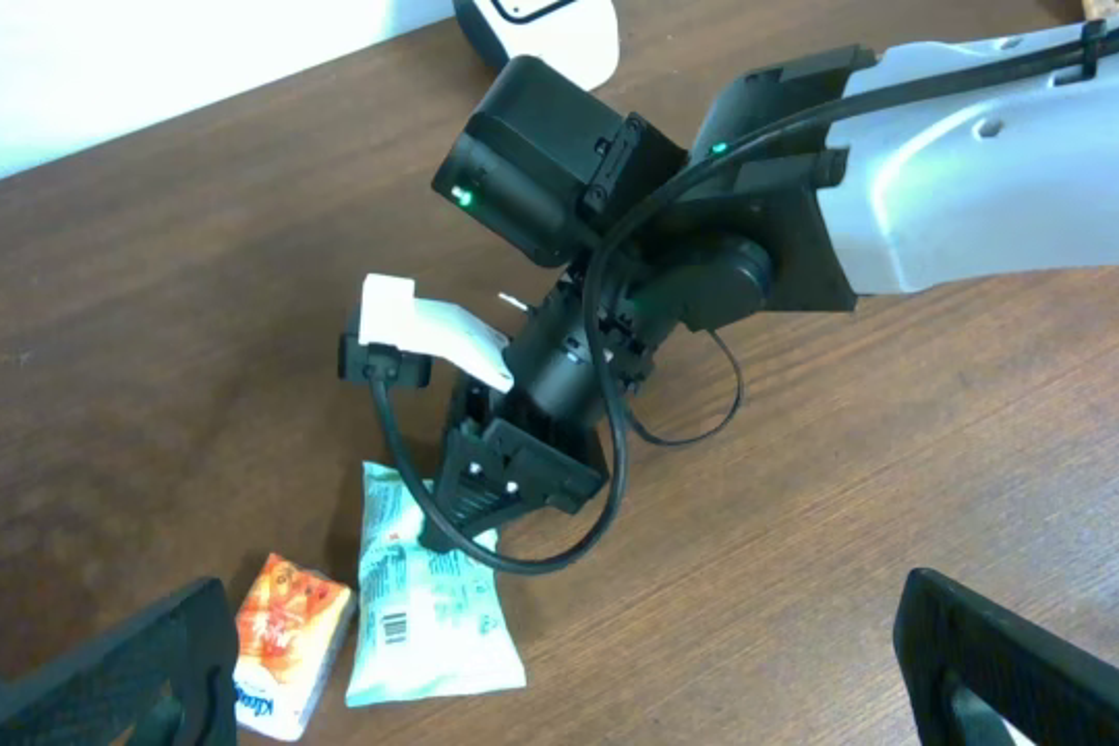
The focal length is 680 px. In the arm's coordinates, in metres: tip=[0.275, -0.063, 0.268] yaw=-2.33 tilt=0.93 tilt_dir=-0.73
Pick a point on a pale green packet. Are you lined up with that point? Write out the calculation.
Pale green packet: pixel (436, 651)
Spot straight below the gripper: (586, 686)
Error right in the picture ≈ -0.072 m
Error up in the picture ≈ 0.014 m
Picture right, in the arm's axes = (cos(yaw), sin(yaw)) = (cos(-2.33), sin(-2.33)) = (-0.688, -0.725)
Picture up, in the arm's axes = (-sin(yaw), cos(yaw)) = (0.725, -0.688)
Move = error right × picture right + error up × picture up = -0.072 × (-0.688, -0.725) + 0.014 × (0.725, -0.688) = (0.060, 0.043) m
Goal = tip + move = (0.275, -0.063) + (0.060, 0.043) = (0.335, -0.020) m
Length of the move = √(0.060² + 0.043²) = 0.074 m
Lined up (within 0.02 m)? 0.074 ≥ 0.02, so no
